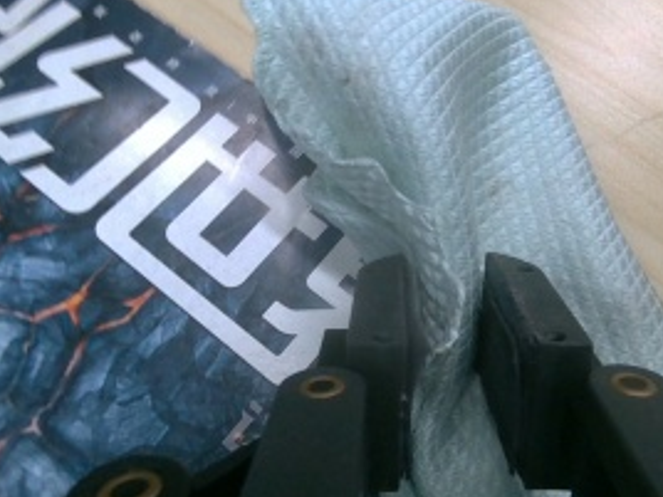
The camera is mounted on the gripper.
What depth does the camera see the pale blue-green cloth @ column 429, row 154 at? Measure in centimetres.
9.1

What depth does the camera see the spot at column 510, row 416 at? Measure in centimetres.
7.5

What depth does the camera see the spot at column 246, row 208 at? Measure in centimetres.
12.6

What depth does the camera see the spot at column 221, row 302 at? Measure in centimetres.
11.7

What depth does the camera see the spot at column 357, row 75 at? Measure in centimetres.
9.5

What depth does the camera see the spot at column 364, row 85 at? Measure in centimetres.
9.4

